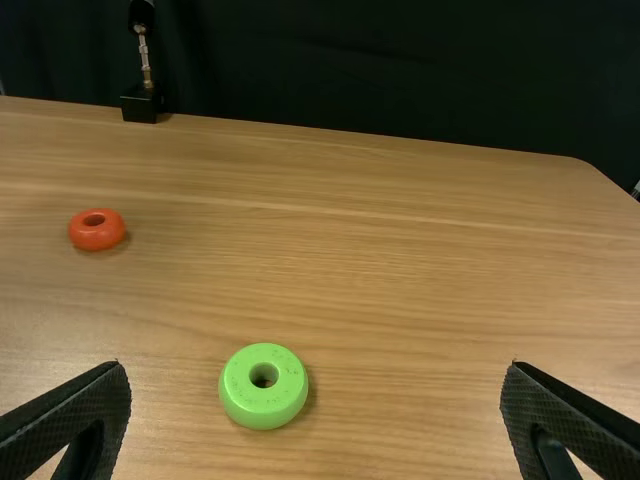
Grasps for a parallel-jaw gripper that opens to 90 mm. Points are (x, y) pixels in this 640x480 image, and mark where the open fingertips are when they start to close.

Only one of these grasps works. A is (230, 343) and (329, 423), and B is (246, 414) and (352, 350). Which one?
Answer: A

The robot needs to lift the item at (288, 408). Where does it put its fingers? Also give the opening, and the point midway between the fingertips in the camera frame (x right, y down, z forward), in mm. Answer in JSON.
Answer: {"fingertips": [[201, 391], [323, 394]], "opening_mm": 74, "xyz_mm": [-31, 93, 237]}

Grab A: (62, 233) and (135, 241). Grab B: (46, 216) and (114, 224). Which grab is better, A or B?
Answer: A

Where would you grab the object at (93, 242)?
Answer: [[57, 244], [138, 227]]

